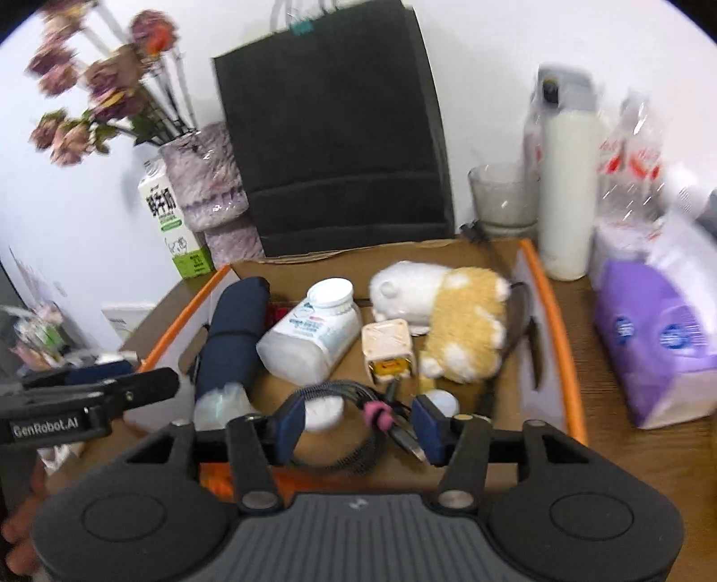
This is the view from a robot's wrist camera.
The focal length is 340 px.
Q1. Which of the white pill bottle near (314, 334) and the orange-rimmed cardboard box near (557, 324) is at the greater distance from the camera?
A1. the white pill bottle

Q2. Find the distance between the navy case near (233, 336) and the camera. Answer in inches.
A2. approximately 11.3 in

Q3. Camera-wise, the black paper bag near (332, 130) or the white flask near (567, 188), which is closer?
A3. the white flask

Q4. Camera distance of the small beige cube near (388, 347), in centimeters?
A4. approximately 26.4 cm

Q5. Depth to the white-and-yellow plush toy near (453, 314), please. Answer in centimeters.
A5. approximately 23.8 cm

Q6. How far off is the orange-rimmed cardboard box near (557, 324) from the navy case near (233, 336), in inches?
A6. approximately 10.3 in

